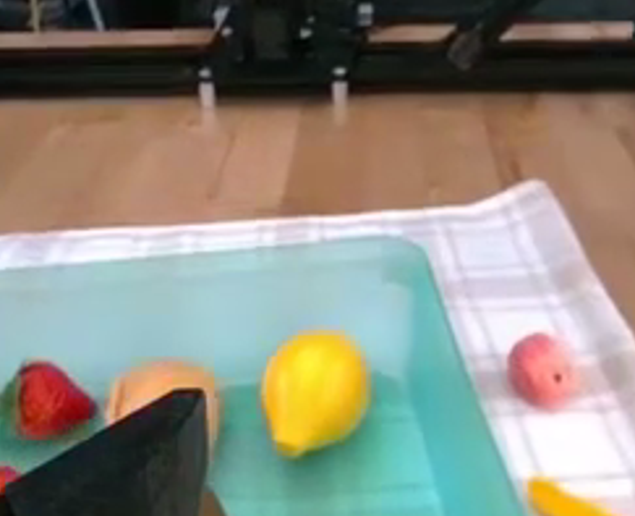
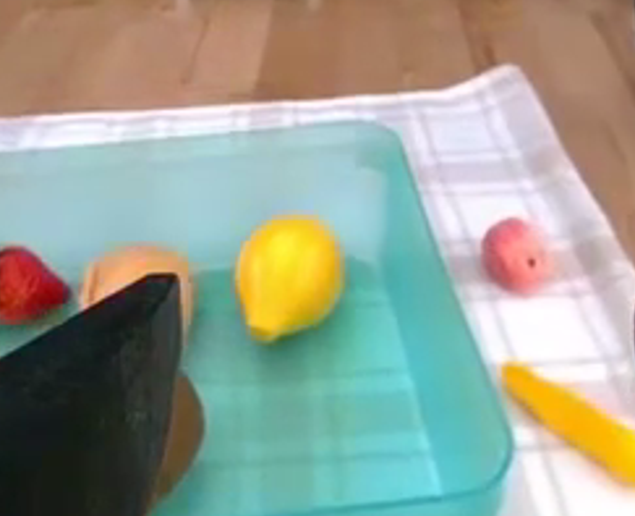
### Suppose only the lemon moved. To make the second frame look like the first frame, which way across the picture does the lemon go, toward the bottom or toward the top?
Toward the bottom.

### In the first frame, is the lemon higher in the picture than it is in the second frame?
No.

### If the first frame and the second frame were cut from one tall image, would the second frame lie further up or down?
Down.

